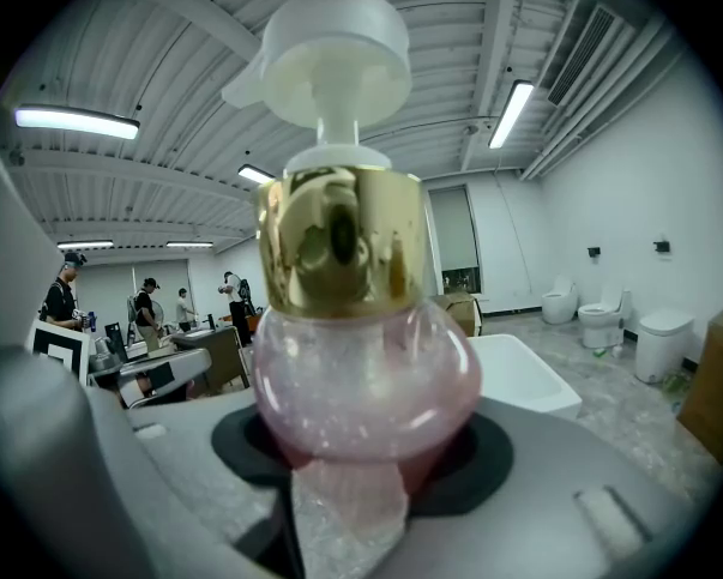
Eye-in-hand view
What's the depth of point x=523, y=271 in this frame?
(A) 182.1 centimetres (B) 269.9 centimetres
(B)
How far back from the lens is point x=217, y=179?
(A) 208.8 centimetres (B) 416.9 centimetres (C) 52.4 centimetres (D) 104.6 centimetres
(A)
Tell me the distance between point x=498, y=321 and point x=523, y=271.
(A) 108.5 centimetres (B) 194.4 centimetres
(A)
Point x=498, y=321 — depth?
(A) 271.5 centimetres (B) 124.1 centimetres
(A)
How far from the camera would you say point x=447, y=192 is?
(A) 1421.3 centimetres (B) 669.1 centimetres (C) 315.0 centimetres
(C)
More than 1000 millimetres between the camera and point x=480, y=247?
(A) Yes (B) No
(A)
